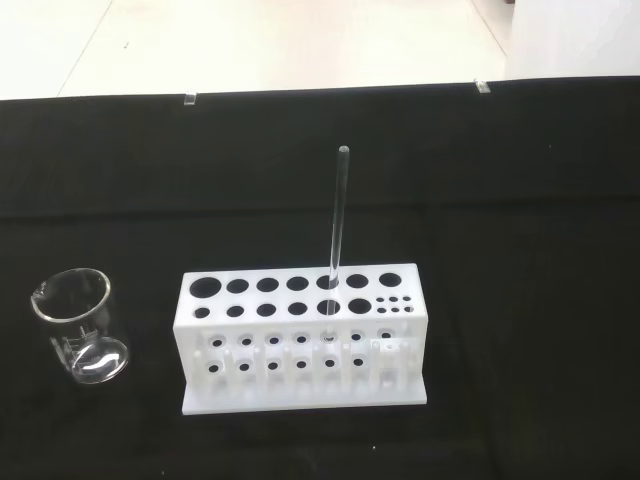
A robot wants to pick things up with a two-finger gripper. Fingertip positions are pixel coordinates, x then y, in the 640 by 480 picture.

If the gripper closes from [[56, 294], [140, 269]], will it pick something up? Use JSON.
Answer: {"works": false, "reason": "finger_hits_object"}

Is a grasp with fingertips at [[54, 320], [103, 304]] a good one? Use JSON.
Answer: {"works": false, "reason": "too_narrow"}

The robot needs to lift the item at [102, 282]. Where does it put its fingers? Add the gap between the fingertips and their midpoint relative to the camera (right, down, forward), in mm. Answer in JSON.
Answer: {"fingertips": [[31, 335], [127, 297]], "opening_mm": 89, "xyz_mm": [-229, 71, 582]}

